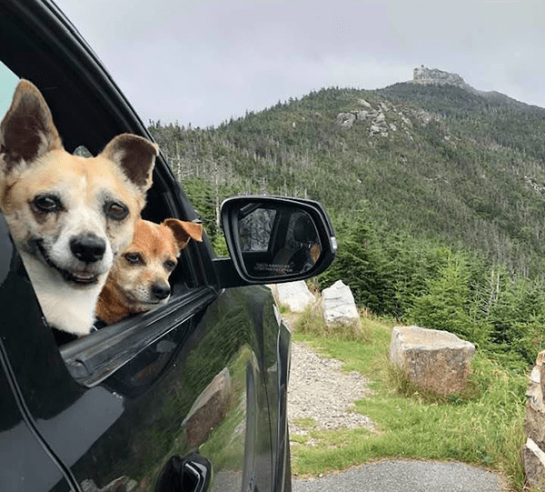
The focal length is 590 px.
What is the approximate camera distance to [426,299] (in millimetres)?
15055

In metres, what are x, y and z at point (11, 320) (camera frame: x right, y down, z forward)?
(-0.33, 0.09, 0.74)

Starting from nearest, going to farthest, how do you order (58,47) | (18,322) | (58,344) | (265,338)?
(18,322)
(58,344)
(58,47)
(265,338)

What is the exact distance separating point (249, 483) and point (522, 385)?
604 centimetres

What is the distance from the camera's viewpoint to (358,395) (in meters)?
7.37

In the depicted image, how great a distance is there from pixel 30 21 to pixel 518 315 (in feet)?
76.3

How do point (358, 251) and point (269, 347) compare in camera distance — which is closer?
point (269, 347)

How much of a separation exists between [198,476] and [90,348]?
31 cm

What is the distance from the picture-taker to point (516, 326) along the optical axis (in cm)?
2006

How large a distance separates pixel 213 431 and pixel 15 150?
688mm

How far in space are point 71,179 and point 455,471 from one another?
471cm

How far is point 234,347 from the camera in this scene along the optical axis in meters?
1.68

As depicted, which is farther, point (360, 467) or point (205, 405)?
point (360, 467)

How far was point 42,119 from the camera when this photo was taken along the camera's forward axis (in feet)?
3.47

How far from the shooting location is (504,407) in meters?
6.14

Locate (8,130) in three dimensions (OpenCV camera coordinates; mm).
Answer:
(-455, -199, 1012)

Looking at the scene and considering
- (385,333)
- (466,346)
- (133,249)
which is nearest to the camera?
(133,249)

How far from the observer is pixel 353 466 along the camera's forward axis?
512 centimetres

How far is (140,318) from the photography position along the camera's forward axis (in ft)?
4.84

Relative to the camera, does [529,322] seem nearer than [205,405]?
No

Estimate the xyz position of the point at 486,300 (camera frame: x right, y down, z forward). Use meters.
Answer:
(9.07, 2.31, 24.89)

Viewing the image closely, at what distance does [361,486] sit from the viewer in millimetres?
4773

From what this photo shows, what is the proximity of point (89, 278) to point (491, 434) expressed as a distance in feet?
16.3
